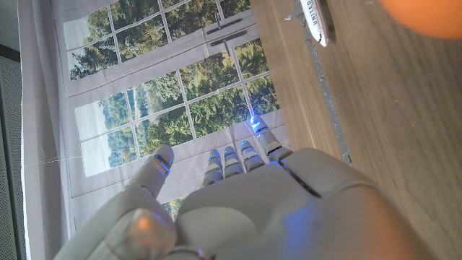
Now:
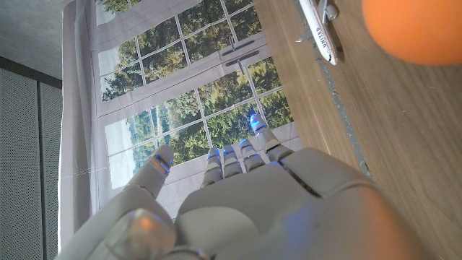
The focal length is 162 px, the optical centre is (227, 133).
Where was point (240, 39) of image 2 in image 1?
[226, 16]
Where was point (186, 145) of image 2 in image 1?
[167, 131]
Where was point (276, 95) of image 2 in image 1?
[263, 81]
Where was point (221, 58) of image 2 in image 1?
[206, 37]
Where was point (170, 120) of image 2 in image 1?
[149, 104]
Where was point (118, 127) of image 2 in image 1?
[90, 110]
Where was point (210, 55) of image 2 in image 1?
[193, 33]
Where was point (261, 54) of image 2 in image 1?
[249, 35]
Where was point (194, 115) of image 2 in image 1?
[176, 98]
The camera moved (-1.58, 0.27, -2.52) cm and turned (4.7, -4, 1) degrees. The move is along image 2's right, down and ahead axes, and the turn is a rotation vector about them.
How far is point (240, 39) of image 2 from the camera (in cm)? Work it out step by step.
Same point in image 1: (226, 16)
Lens distortion: small, but non-square pixels can throw off triangulation
Depth ≈ 60.1 cm
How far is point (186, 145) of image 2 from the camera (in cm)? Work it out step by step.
Same point in image 1: (167, 131)
Lens distortion: small
With the camera's turn undone = (167, 131) rotated by (-4.7, 4, -1) degrees = (180, 145)
Parallax in x = 180 − 186 = -6 px, too small to triangulate
Depth ≈ 56.6 cm
